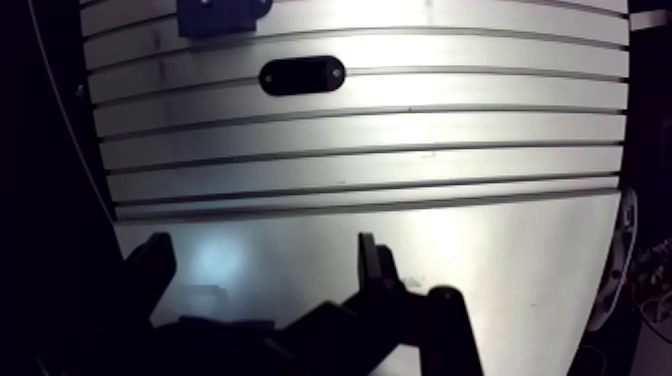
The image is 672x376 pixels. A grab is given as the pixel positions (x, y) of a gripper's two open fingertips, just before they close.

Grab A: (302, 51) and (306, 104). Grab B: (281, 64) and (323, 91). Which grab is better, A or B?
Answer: A

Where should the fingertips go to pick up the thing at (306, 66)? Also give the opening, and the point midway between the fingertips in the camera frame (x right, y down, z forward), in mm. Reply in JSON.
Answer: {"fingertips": [[300, 52], [305, 103]], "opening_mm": 64, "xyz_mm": [-35, -145, 447]}

